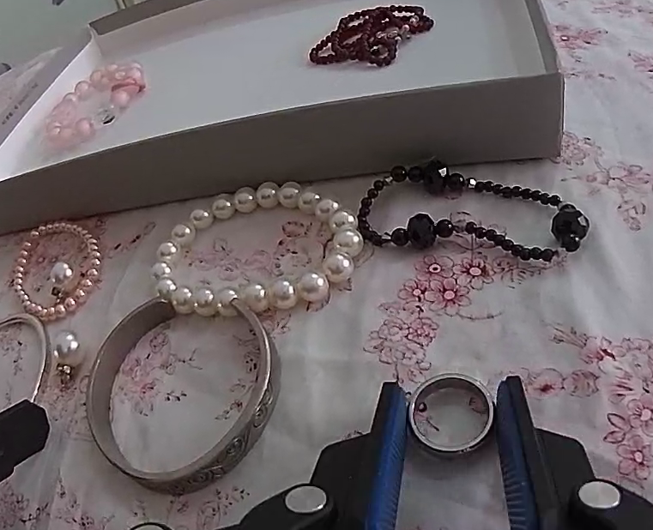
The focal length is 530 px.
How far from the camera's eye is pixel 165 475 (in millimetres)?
133

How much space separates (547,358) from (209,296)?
104 mm

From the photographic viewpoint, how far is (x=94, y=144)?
282mm

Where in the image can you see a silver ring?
[450,414]

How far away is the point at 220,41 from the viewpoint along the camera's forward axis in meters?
0.321

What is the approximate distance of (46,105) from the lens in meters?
0.335

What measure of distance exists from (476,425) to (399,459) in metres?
0.031

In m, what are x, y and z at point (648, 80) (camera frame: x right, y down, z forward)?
(0.134, -0.082, 0.187)

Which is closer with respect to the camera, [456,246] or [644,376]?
[644,376]

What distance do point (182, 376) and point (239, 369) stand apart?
20 mm

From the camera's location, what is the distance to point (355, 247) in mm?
165

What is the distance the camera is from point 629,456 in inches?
4.01

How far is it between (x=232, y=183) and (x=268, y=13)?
18.7 centimetres

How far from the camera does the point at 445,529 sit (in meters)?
0.107

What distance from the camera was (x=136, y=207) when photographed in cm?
22.4

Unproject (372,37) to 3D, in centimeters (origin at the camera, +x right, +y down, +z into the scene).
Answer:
(2.0, -11.8, 25.7)

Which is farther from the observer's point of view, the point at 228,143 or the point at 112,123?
the point at 112,123

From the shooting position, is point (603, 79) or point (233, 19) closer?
point (603, 79)
